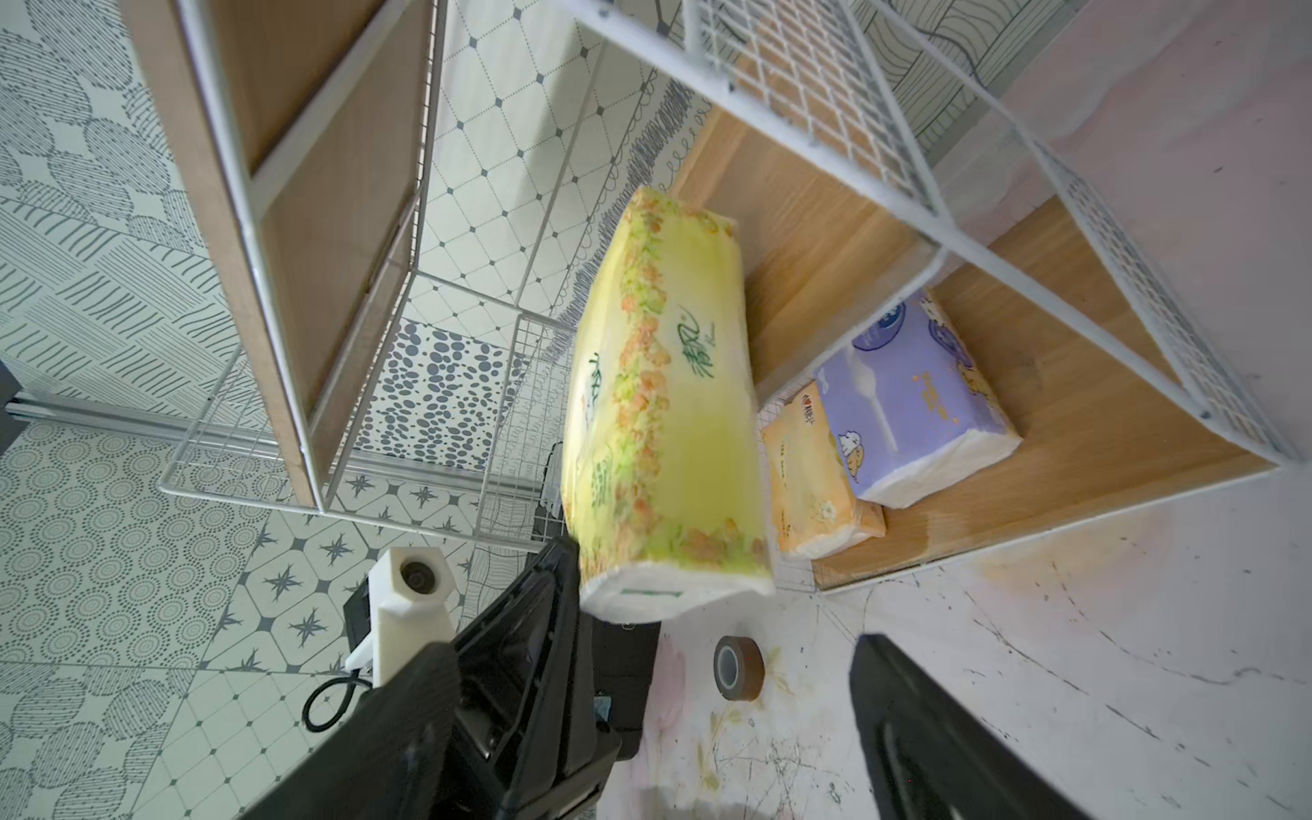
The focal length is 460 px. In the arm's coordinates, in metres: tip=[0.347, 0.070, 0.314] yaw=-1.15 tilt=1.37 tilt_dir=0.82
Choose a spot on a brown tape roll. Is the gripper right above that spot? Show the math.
Brown tape roll: pixel (735, 664)
Going straight down, the gripper lands at: (1254, 731)
Gap right in the image ≈ -0.343 m
Gap up in the image ≈ 0.073 m
Image right, in the arm's axes = (cos(yaw), sin(yaw)) = (cos(-1.15), sin(-1.15)) = (0.408, -0.913)
Image up, in the arm's axes = (-sin(yaw), cos(yaw)) = (0.913, 0.408)
Move = gap right · image right + gap up · image up = -0.343 · (0.408, -0.913) + 0.073 · (0.913, 0.408) = (-0.073, 0.343) m
New position = tip + move = (0.347, 0.070) + (-0.073, 0.343) = (0.274, 0.413) m
Distance to move = √((-0.073)² + 0.343²) = 0.351 m
Lined up (within 0.02 m)? 0.351 ≥ 0.02, so no
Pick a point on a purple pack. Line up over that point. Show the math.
Purple pack: pixel (918, 422)
Going straight down, the gripper lands at: (1254, 731)
Gap right in the image ≈ -0.045 m
Gap up in the image ≈ 0.158 m
Image right, in the arm's axes = (cos(yaw), sin(yaw)) = (cos(-1.15), sin(-1.15)) = (0.408, -0.913)
Image up, in the arm's axes = (-sin(yaw), cos(yaw)) = (0.913, 0.408)
Move = gap right · image right + gap up · image up = -0.045 · (0.408, -0.913) + 0.158 · (0.913, 0.408) = (0.126, 0.106) m
New position = tip + move = (0.347, 0.070) + (0.126, 0.106) = (0.473, 0.176) m
Distance to move = √(0.126² + 0.106²) = 0.165 m
Lined up to begin with (within 0.02 m)? 0.165 ≥ 0.02, so no
